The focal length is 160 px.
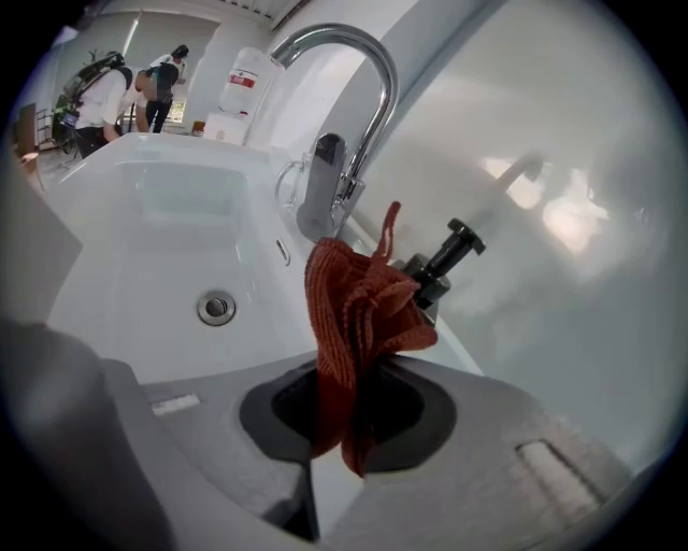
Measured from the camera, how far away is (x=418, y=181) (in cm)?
33.5

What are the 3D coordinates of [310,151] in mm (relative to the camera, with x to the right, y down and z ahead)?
(-97, -319, 368)

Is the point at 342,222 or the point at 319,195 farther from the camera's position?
the point at 342,222

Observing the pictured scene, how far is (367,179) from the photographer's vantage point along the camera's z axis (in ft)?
1.424

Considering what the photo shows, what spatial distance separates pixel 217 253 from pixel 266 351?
0.730 feet

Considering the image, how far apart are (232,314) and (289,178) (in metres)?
0.357

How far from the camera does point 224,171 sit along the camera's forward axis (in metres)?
0.312

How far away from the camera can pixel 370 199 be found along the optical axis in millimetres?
432

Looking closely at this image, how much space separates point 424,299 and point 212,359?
283 mm

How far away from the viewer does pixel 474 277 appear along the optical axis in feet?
0.896

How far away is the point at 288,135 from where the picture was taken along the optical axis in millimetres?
448

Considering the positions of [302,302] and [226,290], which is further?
[226,290]

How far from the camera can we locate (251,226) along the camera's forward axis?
0.949 feet

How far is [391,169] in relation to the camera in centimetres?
37.9

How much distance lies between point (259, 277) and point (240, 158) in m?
0.393

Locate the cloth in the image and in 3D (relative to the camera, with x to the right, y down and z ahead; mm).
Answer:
[359,306], at (7, 18, 83)

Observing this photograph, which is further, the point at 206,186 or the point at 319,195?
the point at 206,186

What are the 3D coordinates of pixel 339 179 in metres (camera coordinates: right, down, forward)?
(-0.007, -0.085, 0.138)
